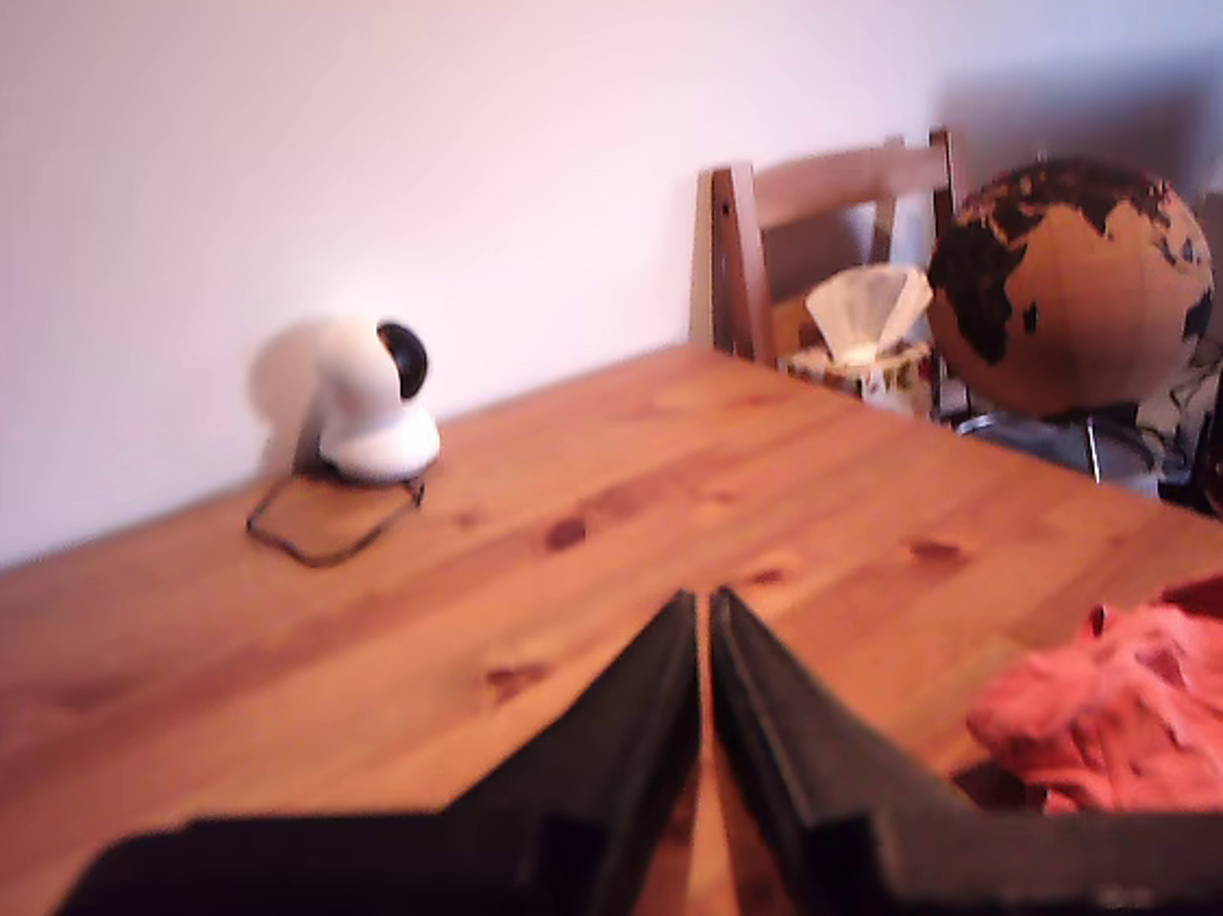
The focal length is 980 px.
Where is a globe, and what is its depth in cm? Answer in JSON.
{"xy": [1069, 286], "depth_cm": 89.2}
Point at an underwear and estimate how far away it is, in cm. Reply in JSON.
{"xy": [1176, 712], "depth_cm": 41.7}
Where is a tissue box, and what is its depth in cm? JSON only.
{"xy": [867, 340], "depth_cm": 104.7}
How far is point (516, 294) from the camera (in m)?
0.865
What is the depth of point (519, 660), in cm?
53.5
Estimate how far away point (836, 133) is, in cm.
109.1
